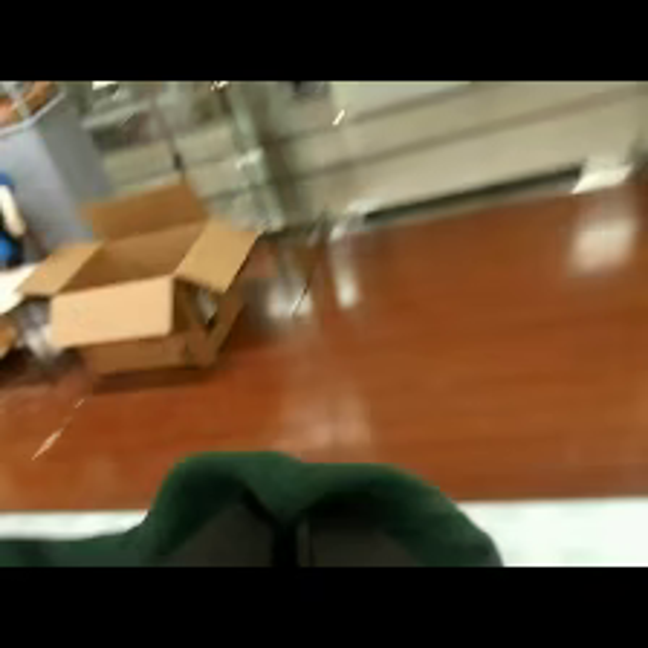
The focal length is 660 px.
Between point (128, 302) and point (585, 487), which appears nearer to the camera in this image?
point (585, 487)

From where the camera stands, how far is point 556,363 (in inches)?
35.10

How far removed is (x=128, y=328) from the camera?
1.142m

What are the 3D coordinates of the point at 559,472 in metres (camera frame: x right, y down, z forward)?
(0.316, 0.128, 0.754)

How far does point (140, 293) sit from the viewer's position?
113.1 centimetres

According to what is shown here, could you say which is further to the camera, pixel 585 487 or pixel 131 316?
pixel 131 316

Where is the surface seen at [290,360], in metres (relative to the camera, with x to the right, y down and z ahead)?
(0.016, 0.000, 1.096)

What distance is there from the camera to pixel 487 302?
1055 mm

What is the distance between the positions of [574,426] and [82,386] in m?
0.848

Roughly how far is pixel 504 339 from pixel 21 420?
0.852 metres

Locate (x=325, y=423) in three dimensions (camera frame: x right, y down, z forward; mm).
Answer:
(63, 91, 942)

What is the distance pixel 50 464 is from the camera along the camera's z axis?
107.8cm

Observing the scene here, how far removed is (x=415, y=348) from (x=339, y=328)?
0.159 metres

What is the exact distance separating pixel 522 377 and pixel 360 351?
0.261 m

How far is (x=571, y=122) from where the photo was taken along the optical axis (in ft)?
4.471

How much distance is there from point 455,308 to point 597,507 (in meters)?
0.443

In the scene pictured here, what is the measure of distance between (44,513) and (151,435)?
193mm

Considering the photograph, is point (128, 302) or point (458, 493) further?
point (128, 302)

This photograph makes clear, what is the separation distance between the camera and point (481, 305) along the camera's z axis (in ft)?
3.456

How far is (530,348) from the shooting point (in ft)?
3.056

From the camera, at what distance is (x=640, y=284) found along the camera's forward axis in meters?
0.964
